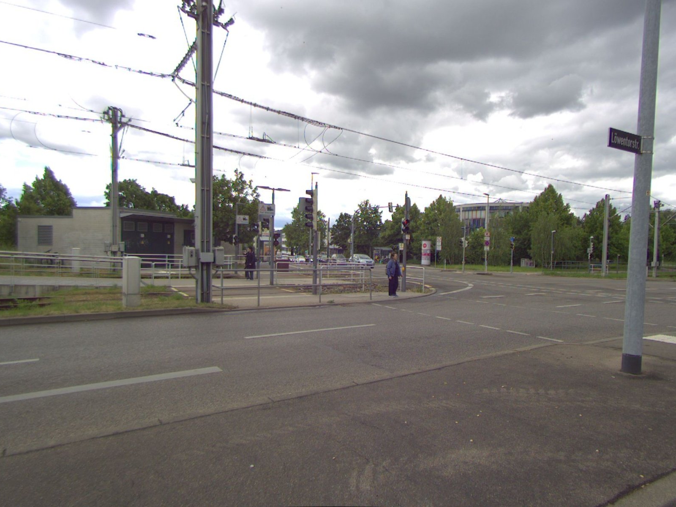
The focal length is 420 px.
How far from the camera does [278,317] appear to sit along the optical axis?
924cm

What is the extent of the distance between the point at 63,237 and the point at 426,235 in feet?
162

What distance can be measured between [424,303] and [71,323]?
886cm

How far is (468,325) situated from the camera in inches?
343

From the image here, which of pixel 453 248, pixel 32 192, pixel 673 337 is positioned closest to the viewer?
pixel 673 337

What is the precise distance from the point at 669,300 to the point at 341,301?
1204 cm

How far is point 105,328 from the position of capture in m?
7.53

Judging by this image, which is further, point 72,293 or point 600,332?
point 72,293

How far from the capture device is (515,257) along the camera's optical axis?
66.2m

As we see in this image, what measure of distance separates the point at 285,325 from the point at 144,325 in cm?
270

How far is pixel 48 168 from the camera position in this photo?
4125cm

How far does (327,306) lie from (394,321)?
8.47 feet

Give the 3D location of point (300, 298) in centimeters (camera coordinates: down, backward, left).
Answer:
(133, -1269, 114)

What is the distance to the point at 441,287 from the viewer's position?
18588 millimetres

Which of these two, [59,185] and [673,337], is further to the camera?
[59,185]

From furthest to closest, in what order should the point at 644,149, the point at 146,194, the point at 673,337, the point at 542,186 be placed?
the point at 542,186 → the point at 146,194 → the point at 673,337 → the point at 644,149

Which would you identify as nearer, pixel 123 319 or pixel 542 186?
pixel 123 319

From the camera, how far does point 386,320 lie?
9.11 m

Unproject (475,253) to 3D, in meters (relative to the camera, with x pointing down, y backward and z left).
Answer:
(0.00, -69.37, -22.85)

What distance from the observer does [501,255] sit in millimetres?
56943

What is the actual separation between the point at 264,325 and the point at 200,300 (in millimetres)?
3151

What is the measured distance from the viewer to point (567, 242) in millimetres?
57612

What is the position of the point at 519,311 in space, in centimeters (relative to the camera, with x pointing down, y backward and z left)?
(148, -1098, -479)
